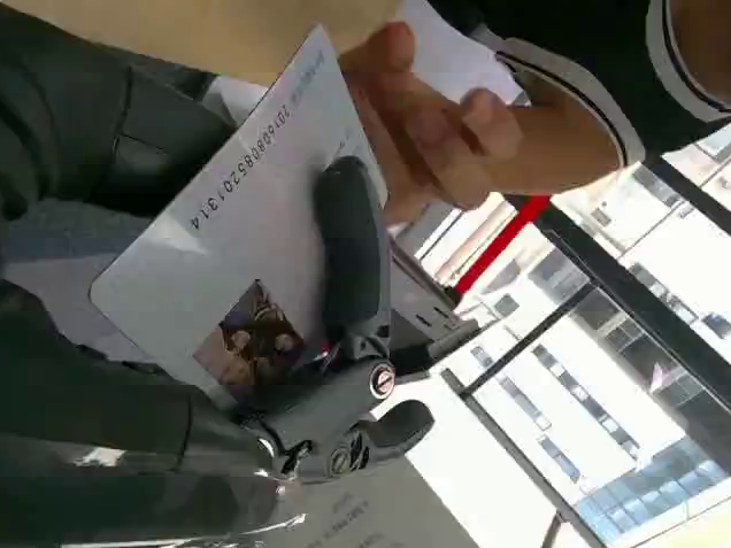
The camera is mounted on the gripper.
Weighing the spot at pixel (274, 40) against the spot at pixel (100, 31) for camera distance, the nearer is the spot at pixel (100, 31).
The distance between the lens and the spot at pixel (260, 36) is 476 mm.
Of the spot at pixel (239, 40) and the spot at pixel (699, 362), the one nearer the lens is the spot at pixel (239, 40).
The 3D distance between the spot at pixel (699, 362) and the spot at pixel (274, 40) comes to 3010 mm.
